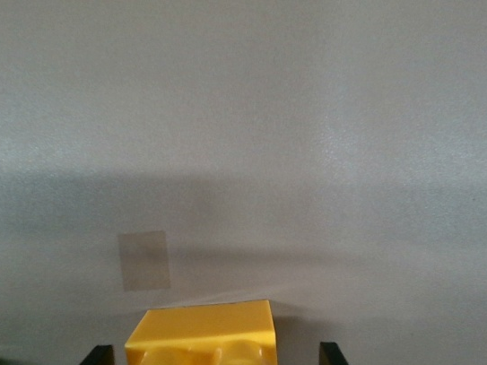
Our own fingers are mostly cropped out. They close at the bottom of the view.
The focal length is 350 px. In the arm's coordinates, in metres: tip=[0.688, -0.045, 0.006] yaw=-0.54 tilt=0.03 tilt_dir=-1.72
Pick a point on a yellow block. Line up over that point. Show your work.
Yellow block: at (195, 356)
Spot straight below the gripper: (218, 350)
Error right in the image: about -0.009 m
Error up in the image: about 0.005 m
Image right, in the arm's axes = (cos(yaw), sin(yaw)) = (cos(-0.54), sin(-0.54)) = (0.858, -0.514)
Image up, in the arm's axes = (-sin(yaw), cos(yaw)) = (0.514, 0.858)
Move = error right * image right + error up * image up = -0.009 * (0.858, -0.514) + 0.005 * (0.514, 0.858) = (-0.005, 0.009) m
Goal = tip + move = (0.688, -0.045) + (-0.005, 0.009) = (0.683, -0.036) m
Length of the move = sqrt((-0.005)^2 + 0.009^2) = 0.010 m
Already lined up (within 0.02 m)? 0.010 < 0.02, so yes
